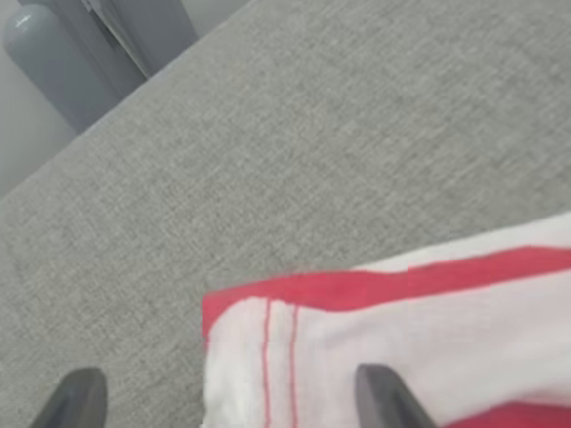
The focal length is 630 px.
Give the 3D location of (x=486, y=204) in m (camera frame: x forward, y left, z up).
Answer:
(0.121, -0.037, 0.001)

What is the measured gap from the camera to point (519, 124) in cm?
12.9

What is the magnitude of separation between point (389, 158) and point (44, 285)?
0.08 m

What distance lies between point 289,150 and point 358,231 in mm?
27

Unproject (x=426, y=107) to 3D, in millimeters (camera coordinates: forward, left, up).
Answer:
(137, -29, 21)

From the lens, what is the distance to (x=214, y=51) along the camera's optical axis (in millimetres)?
167

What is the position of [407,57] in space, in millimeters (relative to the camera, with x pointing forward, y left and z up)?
(146, -26, 33)

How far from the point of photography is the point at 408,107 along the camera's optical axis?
138 millimetres

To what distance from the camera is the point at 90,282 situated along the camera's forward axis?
13.4 centimetres

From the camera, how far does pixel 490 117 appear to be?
0.13 m

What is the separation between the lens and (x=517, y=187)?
121 mm

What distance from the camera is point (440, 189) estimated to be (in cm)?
12.5

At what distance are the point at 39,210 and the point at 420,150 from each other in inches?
3.51

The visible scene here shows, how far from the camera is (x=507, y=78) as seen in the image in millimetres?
136

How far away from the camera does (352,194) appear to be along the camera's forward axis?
0.13 meters
